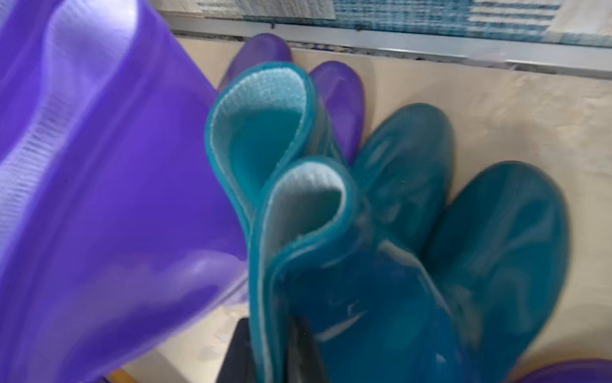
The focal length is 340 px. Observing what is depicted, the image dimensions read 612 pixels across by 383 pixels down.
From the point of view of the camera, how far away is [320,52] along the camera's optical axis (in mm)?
397

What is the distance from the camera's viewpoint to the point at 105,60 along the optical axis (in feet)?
0.351

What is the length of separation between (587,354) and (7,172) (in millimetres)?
384

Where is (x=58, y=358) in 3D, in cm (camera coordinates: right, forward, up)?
(-9.6, 12.8, -6.0)

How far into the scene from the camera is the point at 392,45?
1.254ft

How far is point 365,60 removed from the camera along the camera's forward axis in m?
0.371

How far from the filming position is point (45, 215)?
4.14 inches

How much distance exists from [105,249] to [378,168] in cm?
21.9

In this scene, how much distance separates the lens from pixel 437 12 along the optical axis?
34.7 centimetres

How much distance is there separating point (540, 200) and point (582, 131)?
3.63 inches

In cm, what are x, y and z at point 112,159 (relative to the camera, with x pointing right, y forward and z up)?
(-7.2, 11.8, 1.1)

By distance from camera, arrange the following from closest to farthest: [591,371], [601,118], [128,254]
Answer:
1. [128,254]
2. [591,371]
3. [601,118]

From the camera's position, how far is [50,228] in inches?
4.24

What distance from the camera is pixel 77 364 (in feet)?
0.456

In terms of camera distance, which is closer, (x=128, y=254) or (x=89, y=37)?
(x=89, y=37)

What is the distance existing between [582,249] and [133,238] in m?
0.336

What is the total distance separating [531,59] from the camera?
344mm

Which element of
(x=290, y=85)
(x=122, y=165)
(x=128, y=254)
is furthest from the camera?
(x=128, y=254)

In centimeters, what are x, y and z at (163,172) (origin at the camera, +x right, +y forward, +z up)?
(-6.3, 14.1, 0.8)

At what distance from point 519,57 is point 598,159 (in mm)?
110

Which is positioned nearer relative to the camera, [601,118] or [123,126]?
[123,126]

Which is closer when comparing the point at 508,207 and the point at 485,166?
the point at 508,207

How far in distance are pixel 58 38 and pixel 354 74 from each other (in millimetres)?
266
